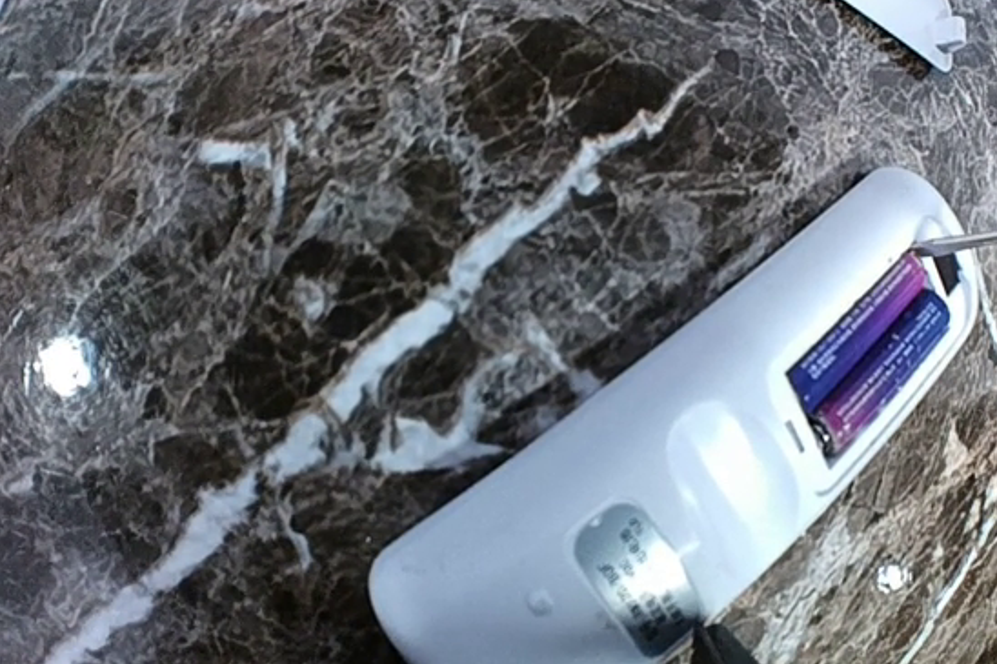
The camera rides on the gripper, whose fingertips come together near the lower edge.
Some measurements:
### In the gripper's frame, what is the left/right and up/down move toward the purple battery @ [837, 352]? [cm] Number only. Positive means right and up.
5.1, 4.2

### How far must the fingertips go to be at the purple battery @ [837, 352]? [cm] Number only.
7.2

